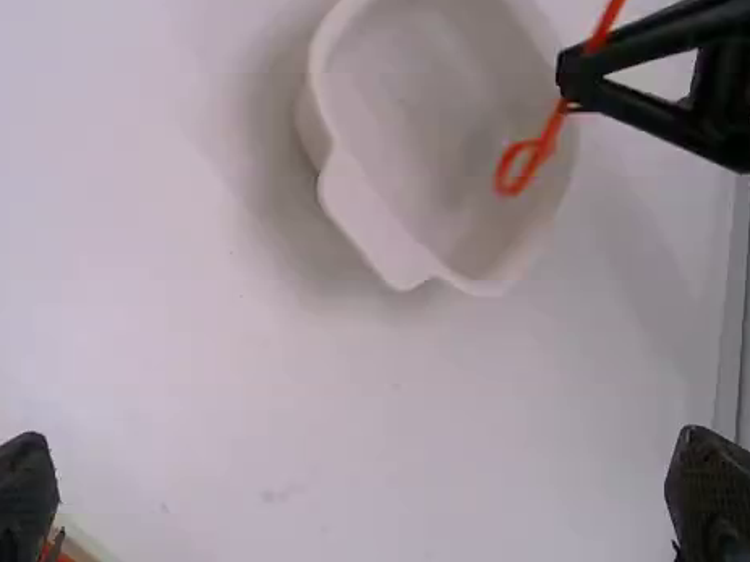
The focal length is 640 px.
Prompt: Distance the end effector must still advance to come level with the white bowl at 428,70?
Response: 29.2 centimetres.

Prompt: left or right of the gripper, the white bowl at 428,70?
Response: Right.

